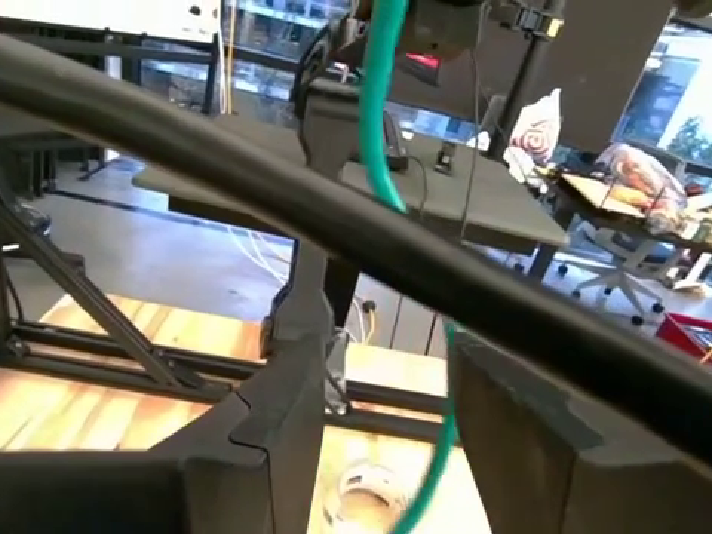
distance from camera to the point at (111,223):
2.51 m.
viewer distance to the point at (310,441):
0.09 m.
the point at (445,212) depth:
0.83 m.
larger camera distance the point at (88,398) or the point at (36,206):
The point at (36,206).
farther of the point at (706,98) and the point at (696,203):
The point at (706,98).
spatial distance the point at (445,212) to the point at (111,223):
2.23 m.
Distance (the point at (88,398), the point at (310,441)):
0.60 m.
